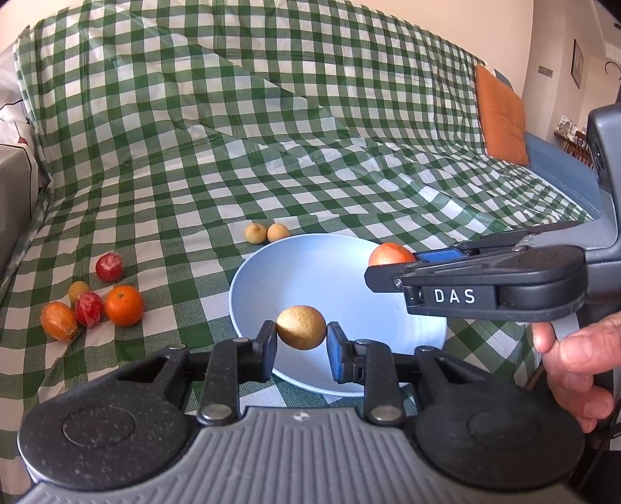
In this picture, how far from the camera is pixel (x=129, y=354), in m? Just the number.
0.202

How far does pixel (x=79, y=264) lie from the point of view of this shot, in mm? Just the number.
272

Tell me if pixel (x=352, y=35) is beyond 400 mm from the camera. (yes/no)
yes

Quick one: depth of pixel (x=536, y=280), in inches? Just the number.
3.2

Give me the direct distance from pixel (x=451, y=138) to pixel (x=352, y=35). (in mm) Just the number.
496

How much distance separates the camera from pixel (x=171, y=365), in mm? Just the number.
78

